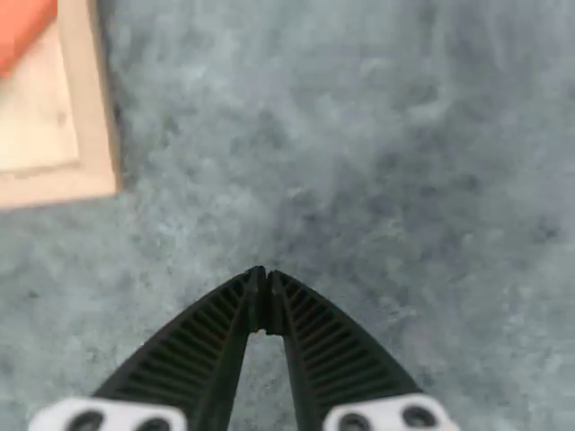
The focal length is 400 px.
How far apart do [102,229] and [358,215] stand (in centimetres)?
8.8

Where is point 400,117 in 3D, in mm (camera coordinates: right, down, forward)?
(37, -35, 145)

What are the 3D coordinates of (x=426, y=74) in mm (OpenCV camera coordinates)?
(47, -51, 146)

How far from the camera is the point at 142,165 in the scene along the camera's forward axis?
5.42 inches

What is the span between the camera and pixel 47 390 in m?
0.137

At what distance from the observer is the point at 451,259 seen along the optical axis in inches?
5.84

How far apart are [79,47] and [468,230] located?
0.479 ft

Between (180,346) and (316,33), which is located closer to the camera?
(180,346)

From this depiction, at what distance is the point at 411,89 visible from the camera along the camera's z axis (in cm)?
14.5

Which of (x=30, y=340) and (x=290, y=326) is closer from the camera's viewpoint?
(x=290, y=326)

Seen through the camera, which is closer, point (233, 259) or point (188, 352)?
point (188, 352)

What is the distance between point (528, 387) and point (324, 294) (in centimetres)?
8.6

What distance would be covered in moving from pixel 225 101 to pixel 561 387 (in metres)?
0.164

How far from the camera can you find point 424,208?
0.147 metres

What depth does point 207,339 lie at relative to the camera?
3.81 inches

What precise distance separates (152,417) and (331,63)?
120 millimetres

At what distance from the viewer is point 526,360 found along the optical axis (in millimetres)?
153

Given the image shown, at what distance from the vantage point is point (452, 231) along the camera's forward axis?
0.486ft

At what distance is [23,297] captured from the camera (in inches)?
5.32

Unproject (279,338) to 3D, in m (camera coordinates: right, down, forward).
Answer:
(-0.006, 0.043, 0.143)

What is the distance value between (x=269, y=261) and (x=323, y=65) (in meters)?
0.072
